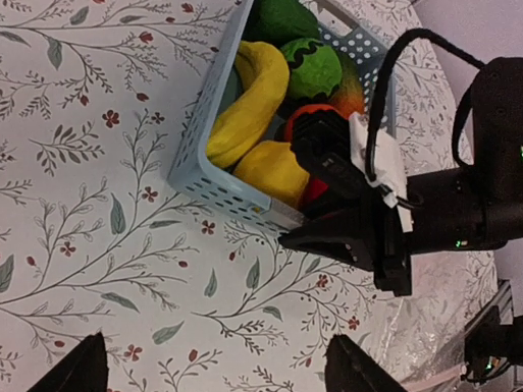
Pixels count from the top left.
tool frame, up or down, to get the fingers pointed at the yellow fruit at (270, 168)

down

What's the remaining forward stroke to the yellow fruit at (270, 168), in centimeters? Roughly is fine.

around 20 cm

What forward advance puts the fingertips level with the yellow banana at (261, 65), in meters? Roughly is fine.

around 0.27 m

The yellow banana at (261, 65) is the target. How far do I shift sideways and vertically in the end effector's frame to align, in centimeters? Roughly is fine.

right by 4 cm; up by 5 cm

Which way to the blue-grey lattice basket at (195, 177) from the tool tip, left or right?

left

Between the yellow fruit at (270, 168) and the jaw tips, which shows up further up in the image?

the yellow fruit at (270, 168)

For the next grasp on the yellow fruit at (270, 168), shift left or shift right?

right

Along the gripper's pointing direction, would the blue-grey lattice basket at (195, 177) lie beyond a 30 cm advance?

no

